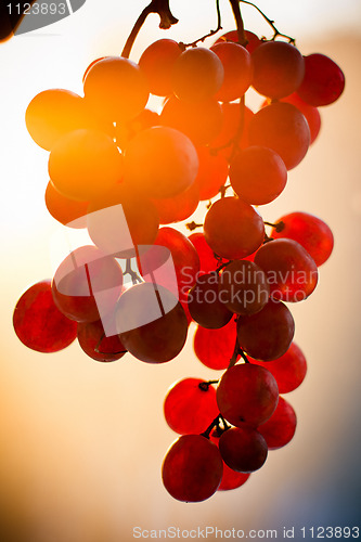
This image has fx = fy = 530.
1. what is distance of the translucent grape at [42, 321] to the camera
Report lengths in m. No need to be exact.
Looks like 0.16m.
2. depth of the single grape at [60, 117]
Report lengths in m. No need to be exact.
Its depth is about 0.14m.
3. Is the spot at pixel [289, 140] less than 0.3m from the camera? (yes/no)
yes
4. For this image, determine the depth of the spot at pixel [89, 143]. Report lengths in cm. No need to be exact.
Looks like 13cm.
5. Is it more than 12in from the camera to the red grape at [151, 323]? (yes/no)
no
